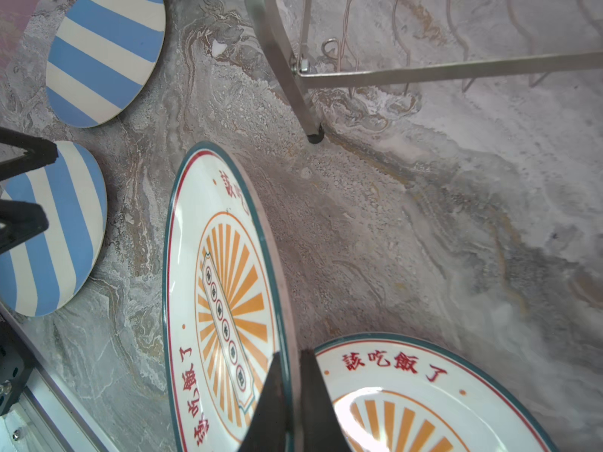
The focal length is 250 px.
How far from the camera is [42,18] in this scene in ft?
1.240

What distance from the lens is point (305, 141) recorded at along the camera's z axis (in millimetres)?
238

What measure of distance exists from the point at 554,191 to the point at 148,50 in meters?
0.422

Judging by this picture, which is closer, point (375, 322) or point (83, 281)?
point (375, 322)

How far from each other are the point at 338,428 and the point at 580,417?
0.207m

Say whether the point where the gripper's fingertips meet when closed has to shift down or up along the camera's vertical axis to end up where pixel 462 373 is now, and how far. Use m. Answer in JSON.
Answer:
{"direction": "down", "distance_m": 0.041}

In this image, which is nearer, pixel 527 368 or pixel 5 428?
pixel 527 368

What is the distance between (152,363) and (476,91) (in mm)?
371

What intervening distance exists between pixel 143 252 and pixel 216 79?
195mm

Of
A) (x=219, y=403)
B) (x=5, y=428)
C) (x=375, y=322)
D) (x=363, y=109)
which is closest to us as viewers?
(x=219, y=403)

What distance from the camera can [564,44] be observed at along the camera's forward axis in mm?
194

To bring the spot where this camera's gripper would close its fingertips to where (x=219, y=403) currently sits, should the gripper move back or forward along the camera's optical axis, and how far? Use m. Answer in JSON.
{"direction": "forward", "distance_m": 0.064}

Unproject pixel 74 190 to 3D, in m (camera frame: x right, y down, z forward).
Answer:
(-0.283, -0.042, 0.304)

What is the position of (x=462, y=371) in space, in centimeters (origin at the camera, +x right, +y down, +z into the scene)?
(10.3, 8.7, 16.9)

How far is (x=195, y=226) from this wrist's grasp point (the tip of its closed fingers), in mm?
121

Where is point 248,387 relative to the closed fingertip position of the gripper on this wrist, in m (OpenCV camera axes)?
(-0.023, 0.031, 0.039)

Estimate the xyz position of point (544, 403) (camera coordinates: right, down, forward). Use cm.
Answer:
(15.7, 10.8, 17.3)

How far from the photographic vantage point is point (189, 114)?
0.277 meters

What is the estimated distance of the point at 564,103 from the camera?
0.622 ft

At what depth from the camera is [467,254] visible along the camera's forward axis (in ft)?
0.635

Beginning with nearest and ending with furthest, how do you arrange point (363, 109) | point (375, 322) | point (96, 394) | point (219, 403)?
point (219, 403)
point (375, 322)
point (363, 109)
point (96, 394)

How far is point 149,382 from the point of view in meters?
0.249

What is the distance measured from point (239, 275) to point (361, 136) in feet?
0.516

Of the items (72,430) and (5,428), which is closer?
(72,430)

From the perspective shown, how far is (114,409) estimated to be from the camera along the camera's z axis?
25.5 cm

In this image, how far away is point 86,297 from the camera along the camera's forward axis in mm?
283
